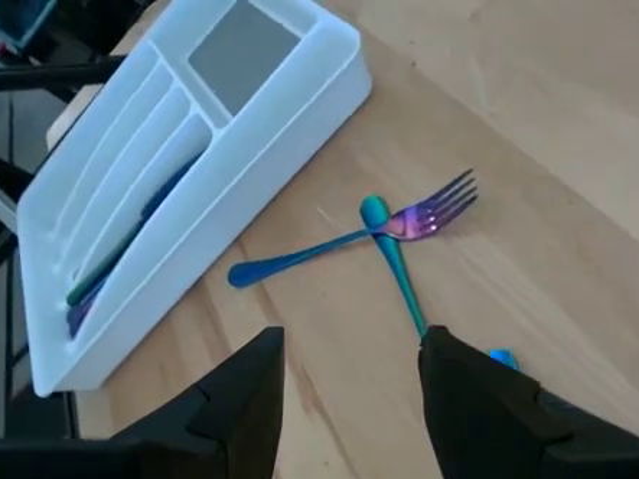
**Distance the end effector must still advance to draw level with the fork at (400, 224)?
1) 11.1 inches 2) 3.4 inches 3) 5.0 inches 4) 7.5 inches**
4) 7.5 inches

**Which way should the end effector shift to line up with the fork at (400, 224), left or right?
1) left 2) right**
2) right

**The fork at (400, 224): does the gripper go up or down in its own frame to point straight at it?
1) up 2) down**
2) down

